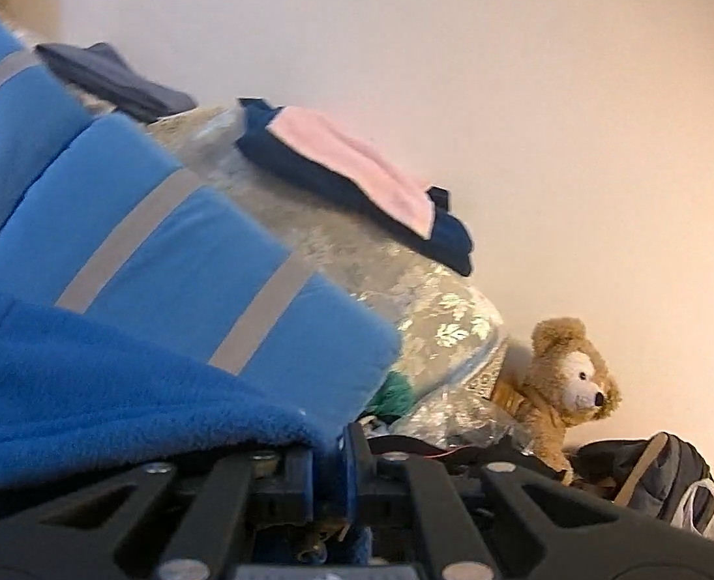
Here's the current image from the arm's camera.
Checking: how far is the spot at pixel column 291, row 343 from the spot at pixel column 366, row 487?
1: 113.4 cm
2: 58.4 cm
2: 58.4 cm
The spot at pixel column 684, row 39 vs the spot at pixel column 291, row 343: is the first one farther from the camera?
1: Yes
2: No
1: Yes
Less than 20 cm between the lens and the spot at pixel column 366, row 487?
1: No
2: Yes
2: Yes
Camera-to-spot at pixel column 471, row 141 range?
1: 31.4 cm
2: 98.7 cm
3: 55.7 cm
2: 98.7 cm
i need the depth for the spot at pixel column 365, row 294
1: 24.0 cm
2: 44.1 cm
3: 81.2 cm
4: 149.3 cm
3: 81.2 cm
